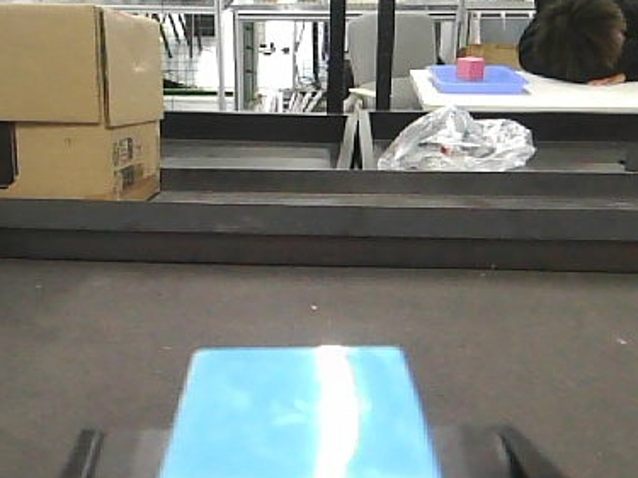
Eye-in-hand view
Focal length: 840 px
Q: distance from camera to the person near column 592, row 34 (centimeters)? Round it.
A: Its depth is about 220 centimeters.
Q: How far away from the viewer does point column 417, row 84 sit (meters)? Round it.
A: I'd say 2.24 meters.
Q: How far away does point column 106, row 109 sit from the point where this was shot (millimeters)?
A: It's 949 millimeters away.
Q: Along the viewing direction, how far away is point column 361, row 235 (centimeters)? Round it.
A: Roughly 95 centimeters from the viewpoint.
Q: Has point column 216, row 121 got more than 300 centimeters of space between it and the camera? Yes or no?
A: no
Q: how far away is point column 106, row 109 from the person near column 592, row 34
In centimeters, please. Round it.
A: roughly 161 centimeters
